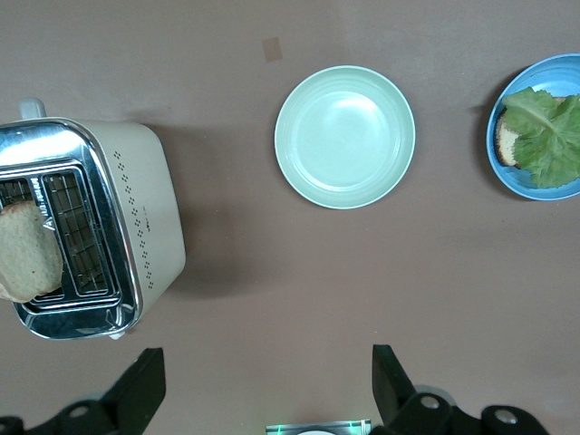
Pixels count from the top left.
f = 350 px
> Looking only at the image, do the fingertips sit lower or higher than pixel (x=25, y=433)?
higher
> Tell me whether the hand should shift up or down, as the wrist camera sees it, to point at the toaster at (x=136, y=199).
up
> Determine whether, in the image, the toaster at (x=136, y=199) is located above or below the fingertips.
above
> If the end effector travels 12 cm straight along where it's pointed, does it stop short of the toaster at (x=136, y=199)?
yes
